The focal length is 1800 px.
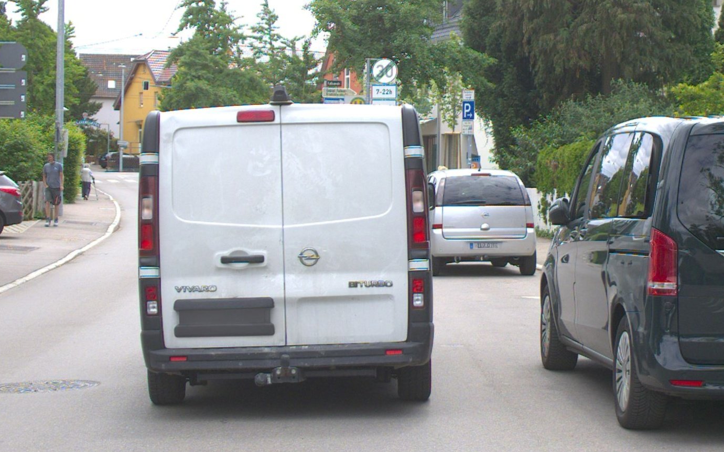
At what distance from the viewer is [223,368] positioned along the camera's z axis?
34.9ft

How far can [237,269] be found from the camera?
35.0ft

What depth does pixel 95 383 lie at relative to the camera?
13193 millimetres

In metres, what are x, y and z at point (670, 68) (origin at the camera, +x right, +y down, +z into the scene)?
(7.59, -3.84, 43.99)

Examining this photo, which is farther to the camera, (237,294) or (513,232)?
(513,232)

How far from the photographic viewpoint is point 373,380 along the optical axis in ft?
35.0

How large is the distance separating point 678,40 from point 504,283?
2056cm

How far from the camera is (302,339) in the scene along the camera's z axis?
10.7 m

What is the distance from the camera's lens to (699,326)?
9874 millimetres

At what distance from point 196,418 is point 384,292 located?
1.40 m

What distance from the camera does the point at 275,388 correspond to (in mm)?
10559

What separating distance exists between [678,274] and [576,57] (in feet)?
114

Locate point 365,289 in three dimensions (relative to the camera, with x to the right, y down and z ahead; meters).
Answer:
(0.02, 0.38, 10.72)

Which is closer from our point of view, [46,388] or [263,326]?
[263,326]

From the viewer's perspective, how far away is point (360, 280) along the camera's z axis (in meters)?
10.7

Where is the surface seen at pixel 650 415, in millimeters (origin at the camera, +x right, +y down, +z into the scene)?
(1637, 1068, 10200)

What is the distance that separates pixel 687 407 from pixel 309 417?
2.36m

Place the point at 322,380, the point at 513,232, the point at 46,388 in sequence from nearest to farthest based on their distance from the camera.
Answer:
the point at 322,380 → the point at 46,388 → the point at 513,232

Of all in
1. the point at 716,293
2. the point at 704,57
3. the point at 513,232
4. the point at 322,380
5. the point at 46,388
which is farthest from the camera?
the point at 704,57

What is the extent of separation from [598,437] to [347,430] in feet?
4.85

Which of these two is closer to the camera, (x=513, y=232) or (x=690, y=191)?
(x=690, y=191)

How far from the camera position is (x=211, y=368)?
34.8ft

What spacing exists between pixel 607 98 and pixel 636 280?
36.6m
